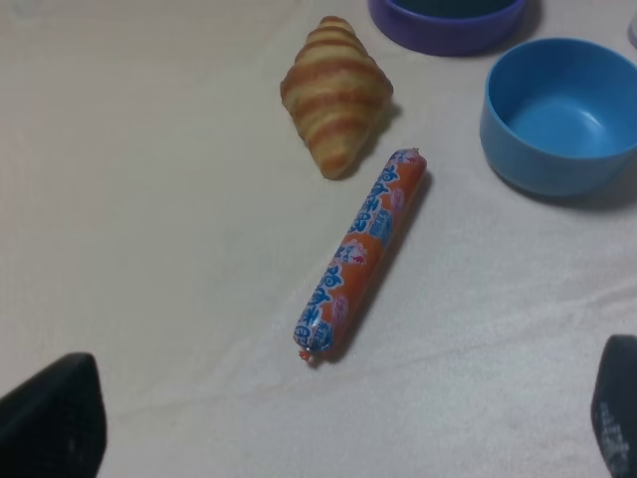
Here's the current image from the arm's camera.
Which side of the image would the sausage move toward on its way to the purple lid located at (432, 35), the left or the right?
Right
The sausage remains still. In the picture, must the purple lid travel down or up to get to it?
Down
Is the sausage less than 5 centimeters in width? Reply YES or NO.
YES
